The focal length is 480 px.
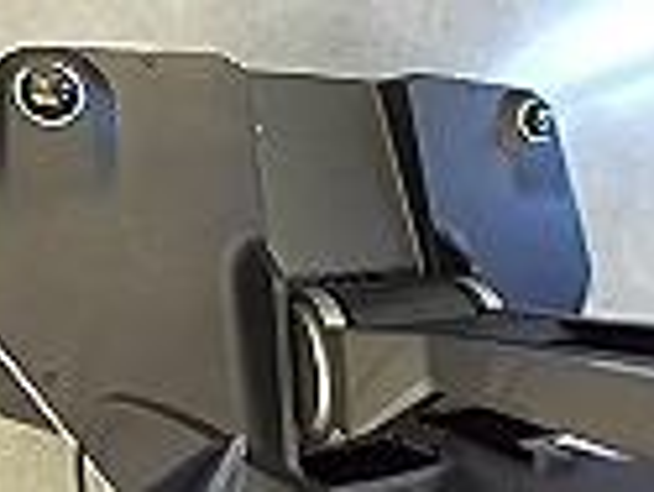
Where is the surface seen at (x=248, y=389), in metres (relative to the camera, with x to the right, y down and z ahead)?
(-0.067, 0.122, 0.400)

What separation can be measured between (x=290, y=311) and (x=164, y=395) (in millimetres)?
124

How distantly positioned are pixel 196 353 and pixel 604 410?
300mm

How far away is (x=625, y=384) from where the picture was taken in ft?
0.645

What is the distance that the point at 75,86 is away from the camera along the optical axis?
395mm

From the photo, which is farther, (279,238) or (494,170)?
(494,170)

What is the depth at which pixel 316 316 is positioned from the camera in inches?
14.48

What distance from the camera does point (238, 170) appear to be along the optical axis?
447mm

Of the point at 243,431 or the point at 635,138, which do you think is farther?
the point at 635,138

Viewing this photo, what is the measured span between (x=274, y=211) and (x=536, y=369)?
31.5 cm

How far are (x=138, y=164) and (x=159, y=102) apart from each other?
6.5 cm

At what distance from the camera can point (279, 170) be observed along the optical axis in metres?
0.501

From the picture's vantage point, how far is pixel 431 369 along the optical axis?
0.933 feet

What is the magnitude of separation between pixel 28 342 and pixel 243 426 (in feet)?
0.601

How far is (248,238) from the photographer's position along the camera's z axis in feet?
1.427

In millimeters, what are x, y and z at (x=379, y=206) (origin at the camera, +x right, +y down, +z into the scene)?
(58, -44, 534)

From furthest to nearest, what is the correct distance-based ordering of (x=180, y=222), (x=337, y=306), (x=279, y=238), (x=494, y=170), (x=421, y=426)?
(x=494, y=170) > (x=279, y=238) > (x=180, y=222) > (x=337, y=306) > (x=421, y=426)

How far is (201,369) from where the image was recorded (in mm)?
396

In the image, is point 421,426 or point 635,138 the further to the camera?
point 635,138

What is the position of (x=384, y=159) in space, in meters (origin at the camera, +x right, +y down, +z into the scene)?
(0.066, -0.101, 0.556)

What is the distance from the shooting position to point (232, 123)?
455 millimetres

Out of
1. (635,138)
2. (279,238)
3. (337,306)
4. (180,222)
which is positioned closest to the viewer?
(337,306)

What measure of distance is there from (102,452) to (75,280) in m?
0.138
